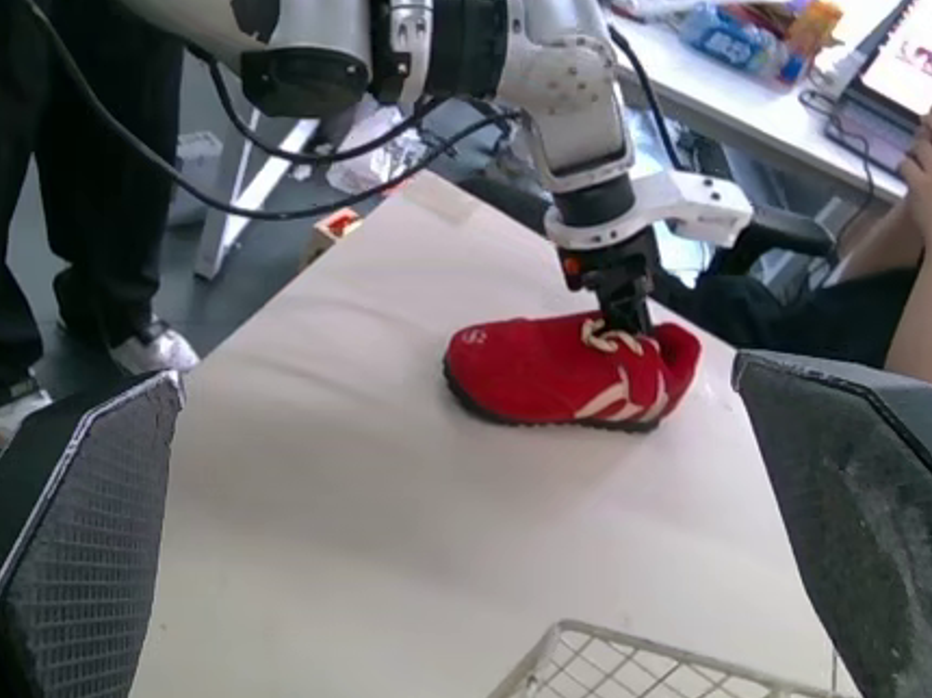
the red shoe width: 6.9 cm
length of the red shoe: 15.4 cm
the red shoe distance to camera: 49.4 cm
